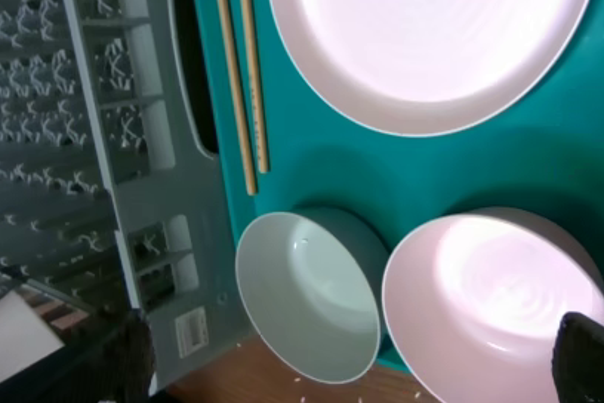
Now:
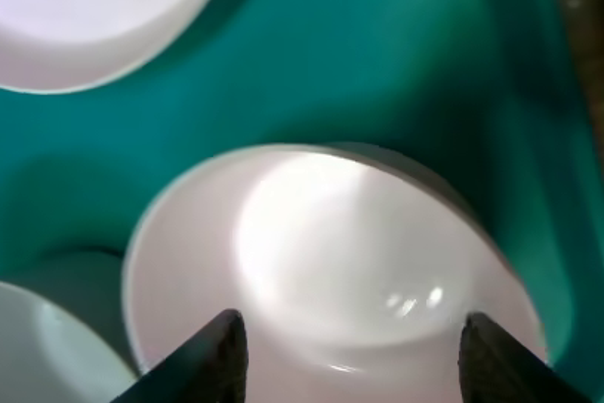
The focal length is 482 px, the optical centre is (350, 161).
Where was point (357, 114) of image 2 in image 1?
[548, 199]
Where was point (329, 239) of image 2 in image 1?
[503, 261]
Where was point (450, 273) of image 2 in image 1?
[573, 309]
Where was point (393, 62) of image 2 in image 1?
[583, 180]
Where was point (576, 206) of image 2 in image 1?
out of view
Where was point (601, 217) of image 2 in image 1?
out of view
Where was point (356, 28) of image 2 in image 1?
[566, 152]
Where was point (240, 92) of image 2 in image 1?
[478, 159]
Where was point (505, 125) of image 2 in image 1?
out of view
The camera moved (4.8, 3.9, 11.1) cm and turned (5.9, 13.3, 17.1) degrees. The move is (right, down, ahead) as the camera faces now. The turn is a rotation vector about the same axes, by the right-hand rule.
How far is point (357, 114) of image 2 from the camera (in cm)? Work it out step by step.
Match in image 1: (548, 199)
Lens distortion: small
With the camera's turn undone = (548, 199) rotated by (-5.9, -13.3, -17.1) degrees = (438, 204)
Disparity in y = 204 - 114 = 90 px
Pixels from centre = 204 - 161 = 43 px
Depth = (focal length × move down - pixels from centre × move ahead) / disparity = (482 × 3.9 - 43 × 11.1) / 90 = (1879.8 - 477.3) / 90 = 1402.5 / 90 = 15.6 cm
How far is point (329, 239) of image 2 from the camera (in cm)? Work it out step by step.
Match in image 1: (503, 261)
Lens distortion: small
With the camera's turn undone = (503, 261) rotated by (-5.9, -13.3, -17.1) degrees = (419, 275)
Disparity in x = 419 - 329 = 90 px
Pixels from centre = 419 - 350 = 69 px
Depth = (focal length × move right - pixels from centre × move ahead) / disparity = (482 × 4.8 - 69 × 11.1) / 90 = (2313.6 - 765.9) / 90 = 1547.7 / 90 = 17.2 cm
